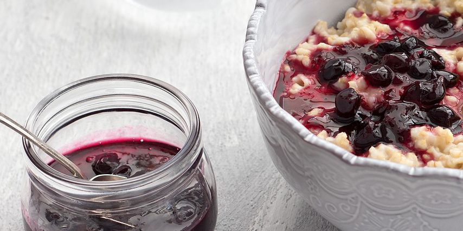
What does the whole blueberry at <425, 92> measure lengthwise?

about 1.5 cm

Actual length of the jar rim at <126, 182>, please.

about 5.8 cm

How far away does the whole blueberry at <425, 92> sit from the point where this was shot?

about 32.5 cm

